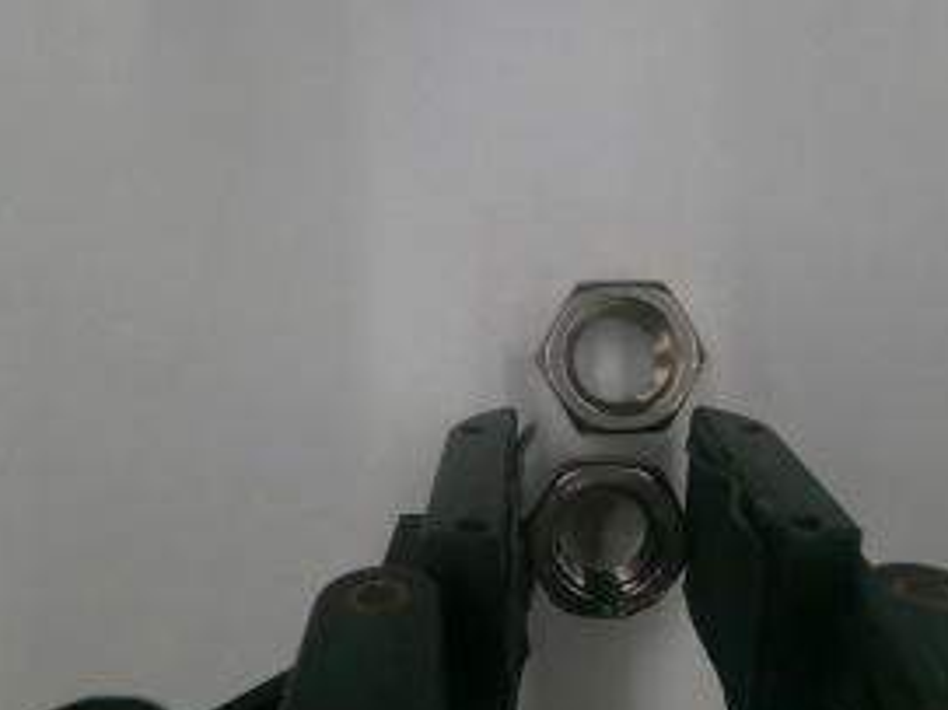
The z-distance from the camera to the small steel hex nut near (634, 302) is 98 millimeters.
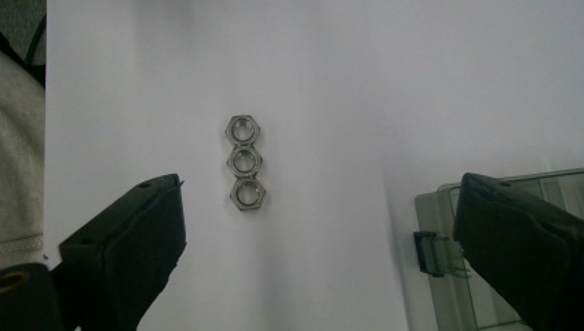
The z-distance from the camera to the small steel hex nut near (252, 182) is 201 millimeters.
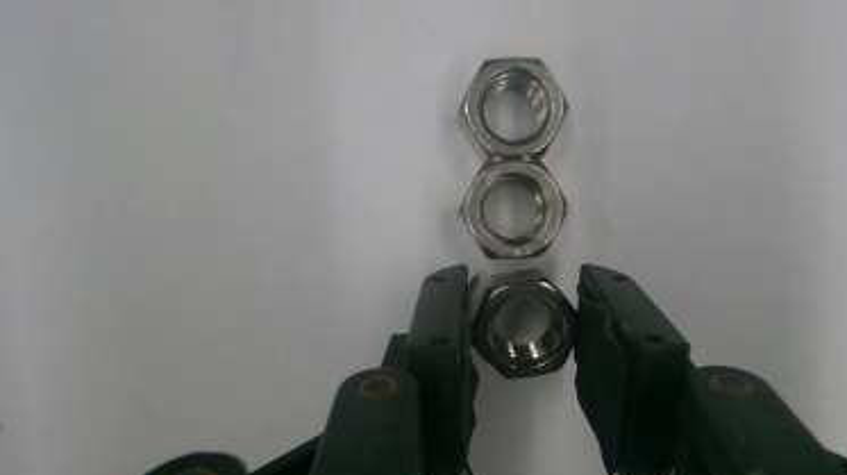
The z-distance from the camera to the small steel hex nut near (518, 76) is 105 millimeters.
